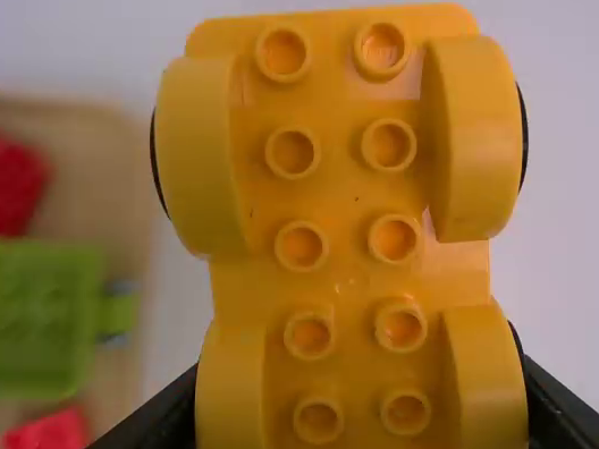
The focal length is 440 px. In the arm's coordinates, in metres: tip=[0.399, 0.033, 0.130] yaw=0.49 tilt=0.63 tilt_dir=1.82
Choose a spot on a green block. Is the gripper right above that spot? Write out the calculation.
Green block: pixel (38, 314)
Where the gripper would land: (361, 382)
Gap right in the image ≈ -0.125 m
Gap up in the image ≈ 0.009 m
Image right, in the arm's axes = (cos(yaw), sin(yaw)) = (cos(0.49), sin(0.49)) = (0.882, 0.471)
Image up, in the arm's axes = (-sin(yaw), cos(yaw)) = (-0.471, 0.882)
Move = gap right × image right + gap up × image up = -0.125 × (0.882, 0.471) + 0.009 × (-0.471, 0.882) = (-0.114, -0.051) m
New position = tip + move = (0.399, 0.033) + (-0.114, -0.051) = (0.285, -0.018) m
Distance to move = √((-0.114)² + (-0.051)²) = 0.125 m
Lined up (within 0.02 m)? 0.125 ≥ 0.02, so no
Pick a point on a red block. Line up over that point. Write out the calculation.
Red block: pixel (44, 445)
Where the gripper would land: (361, 382)
Gap right in the image ≈ -0.128 m
Gap up in the image ≈ -0.053 m
Image right, in the arm's axes = (cos(yaw), sin(yaw)) = (cos(0.49), sin(0.49)) = (0.882, 0.471)
Image up, in the arm's axes = (-sin(yaw), cos(yaw)) = (-0.471, 0.882)
Move = gap right × image right + gap up × image up = -0.128 × (0.882, 0.471) + (-0.053) × (-0.471, 0.882) = (-0.088, -0.107) m
New position = tip + move = (0.399, 0.033) + (-0.088, -0.107) = (0.311, -0.074) m
Distance to move = √((-0.088)² + (-0.107)²) = 0.139 m
Lined up already (within 0.02 m)? 0.139 ≥ 0.02, so no
